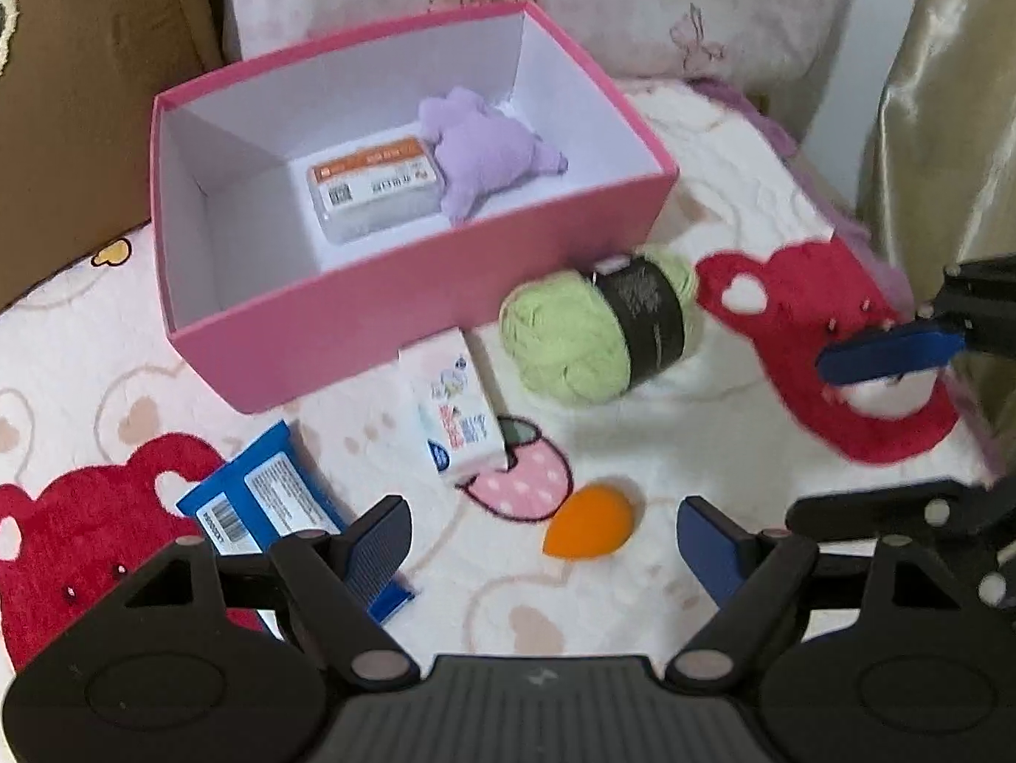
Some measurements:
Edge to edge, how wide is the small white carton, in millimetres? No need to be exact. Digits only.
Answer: 42
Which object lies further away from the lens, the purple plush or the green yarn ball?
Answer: purple plush
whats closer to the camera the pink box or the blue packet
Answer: blue packet
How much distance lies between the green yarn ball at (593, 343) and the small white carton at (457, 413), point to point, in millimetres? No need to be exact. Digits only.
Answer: 87
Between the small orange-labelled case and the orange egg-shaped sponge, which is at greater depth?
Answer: small orange-labelled case
